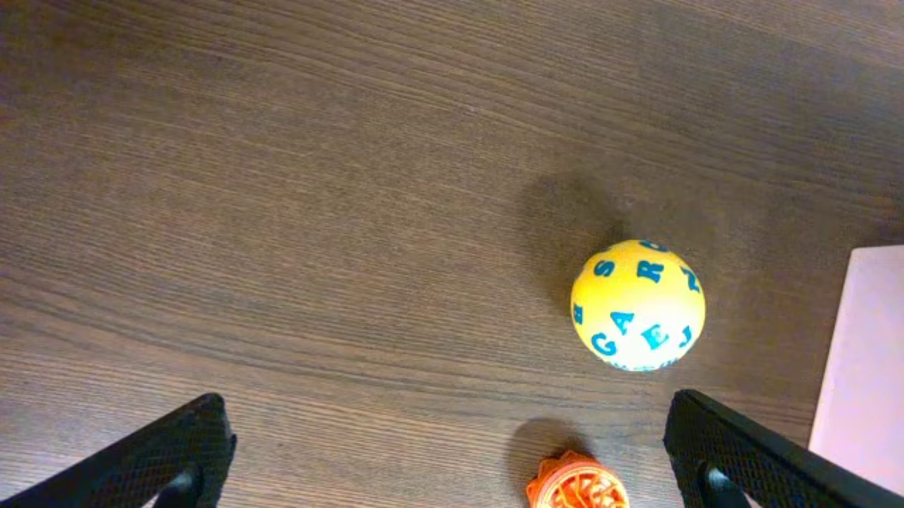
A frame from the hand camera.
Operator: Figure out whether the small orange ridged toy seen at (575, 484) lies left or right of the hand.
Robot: right
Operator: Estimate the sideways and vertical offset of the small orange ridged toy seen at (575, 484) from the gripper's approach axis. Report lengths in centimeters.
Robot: right by 6.5 centimeters; down by 14.3 centimeters
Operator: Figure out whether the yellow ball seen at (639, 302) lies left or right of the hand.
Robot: right
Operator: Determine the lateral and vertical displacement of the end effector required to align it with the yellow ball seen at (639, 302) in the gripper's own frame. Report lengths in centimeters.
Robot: right by 8.6 centimeters; down by 4.0 centimeters
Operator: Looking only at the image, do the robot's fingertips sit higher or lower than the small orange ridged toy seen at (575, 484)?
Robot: higher
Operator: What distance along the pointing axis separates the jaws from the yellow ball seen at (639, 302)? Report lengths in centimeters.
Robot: 10.9 centimeters
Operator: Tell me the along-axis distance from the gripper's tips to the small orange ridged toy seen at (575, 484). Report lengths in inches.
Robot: 3.6 inches
